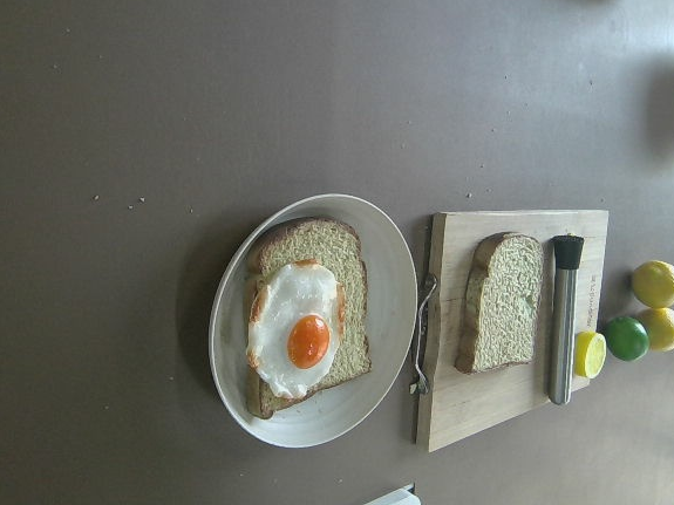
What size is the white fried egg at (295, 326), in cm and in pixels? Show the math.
Real span ~ 10.1 cm
Edge pixels: (292, 398), (299, 262)
Span in the image = sqrt((299 - 292)**2 + (398 - 262)**2) = 136 px
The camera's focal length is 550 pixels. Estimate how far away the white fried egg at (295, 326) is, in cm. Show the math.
Distance from the camera = focal length * real span / span in the image = 550 * 10.1 / 136 = 40.8 cm
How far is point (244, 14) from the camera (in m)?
0.377
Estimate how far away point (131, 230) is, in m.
0.345
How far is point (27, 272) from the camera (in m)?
0.312
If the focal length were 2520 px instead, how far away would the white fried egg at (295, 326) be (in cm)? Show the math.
Distance from the camera = focal length * real span / span in the image = 2520 * 10.1 / 136 = 187.1 cm
